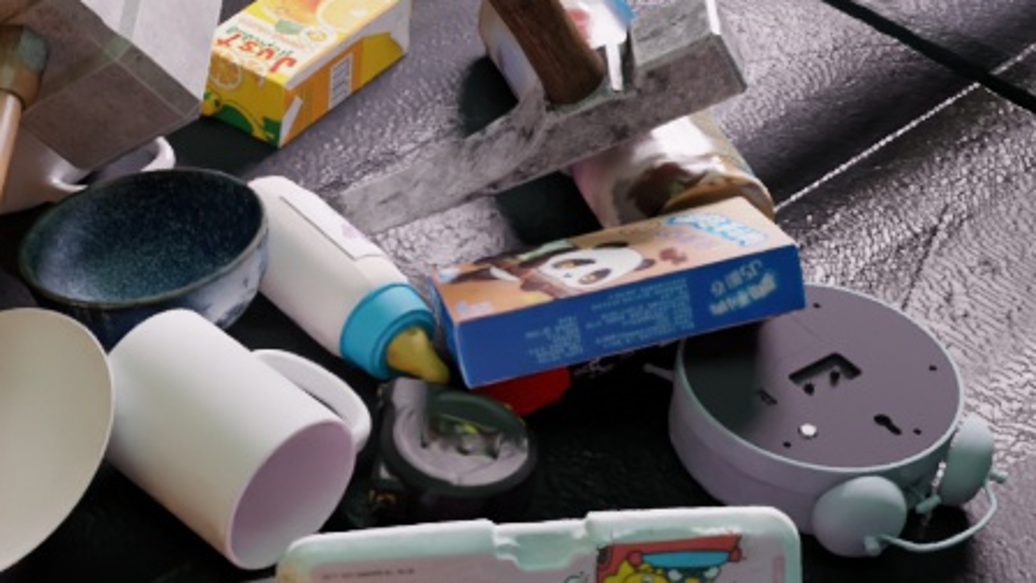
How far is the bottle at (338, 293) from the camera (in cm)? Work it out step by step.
Endpoints: (260, 200), (450, 370)
Real span ≈ 11.7 cm
Span in pixels = √((450 − 260)² + (370 − 200)²) = 255 px
Focal length ≈ 2120 px
Distance from the camera = focal length × real span ÷ span in pixels = 2120 × 11.7 ÷ 255 = 97.3 cm
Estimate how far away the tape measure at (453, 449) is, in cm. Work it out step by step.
Endpoints: (371, 451), (537, 451)
Real span ≈ 7.1 cm
Span in pixels = 537 − 371 = 166 px
Distance from the camera = focal length × real span ÷ span in pixels = 2120 × 7.1 ÷ 166 = 90.7 cm
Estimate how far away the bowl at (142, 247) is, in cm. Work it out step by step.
Endpoints: (18, 256), (264, 256)
Real span ≈ 11.2 cm
Span in pixels = 264 − 18 = 246 px
Distance from the camera = focal length × real span ÷ span in pixels = 2120 × 11.2 ÷ 246 = 96.5 cm
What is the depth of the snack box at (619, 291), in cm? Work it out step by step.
Endpoints: (446, 334), (799, 248)
Real span ≈ 16.1 cm
Span in pixels = √((799 − 446)² + (334 − 248)²) = 363 px
Distance from the camera = focal length × real span ÷ span in pixels = 2120 × 16.1 ÷ 363 = 94.0 cm
